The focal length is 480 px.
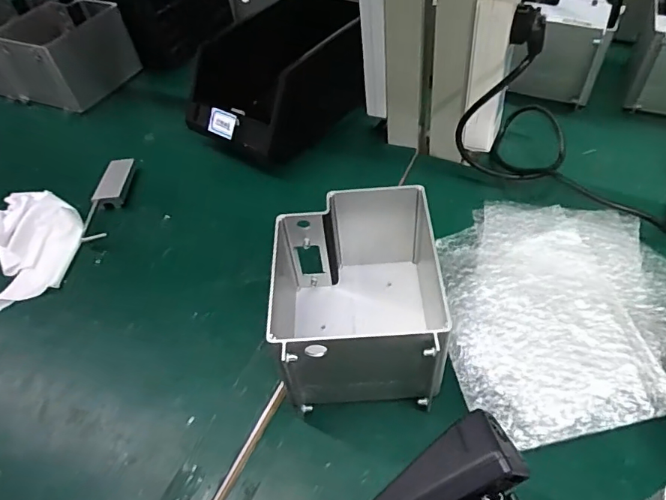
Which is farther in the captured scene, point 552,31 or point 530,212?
point 552,31

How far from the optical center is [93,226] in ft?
1.859

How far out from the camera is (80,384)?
44.2 cm

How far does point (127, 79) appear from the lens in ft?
2.607

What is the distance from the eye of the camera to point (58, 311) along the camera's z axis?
0.499m

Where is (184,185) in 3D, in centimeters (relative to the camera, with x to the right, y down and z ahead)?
(-18.3, -8.0, 60.0)

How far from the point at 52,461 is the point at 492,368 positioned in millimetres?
369

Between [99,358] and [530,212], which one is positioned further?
[530,212]

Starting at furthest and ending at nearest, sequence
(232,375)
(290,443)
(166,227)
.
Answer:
(166,227) → (232,375) → (290,443)

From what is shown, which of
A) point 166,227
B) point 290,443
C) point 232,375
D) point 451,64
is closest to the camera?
point 290,443

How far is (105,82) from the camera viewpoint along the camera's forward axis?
77.0 centimetres

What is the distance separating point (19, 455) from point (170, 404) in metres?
0.123

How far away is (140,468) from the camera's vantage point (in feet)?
1.276

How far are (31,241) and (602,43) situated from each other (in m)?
0.710

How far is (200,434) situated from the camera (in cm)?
40.2

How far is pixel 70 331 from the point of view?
0.482 meters

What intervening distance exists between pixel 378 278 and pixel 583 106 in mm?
396

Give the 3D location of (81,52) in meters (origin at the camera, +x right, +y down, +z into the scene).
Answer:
(-0.369, -0.289, 0.719)

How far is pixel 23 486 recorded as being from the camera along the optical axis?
15.14 inches

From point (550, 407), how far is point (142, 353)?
0.359m

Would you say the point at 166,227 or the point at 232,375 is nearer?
the point at 232,375

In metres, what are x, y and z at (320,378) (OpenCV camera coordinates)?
(-0.009, 0.098, 0.366)

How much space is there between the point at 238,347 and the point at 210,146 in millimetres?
281
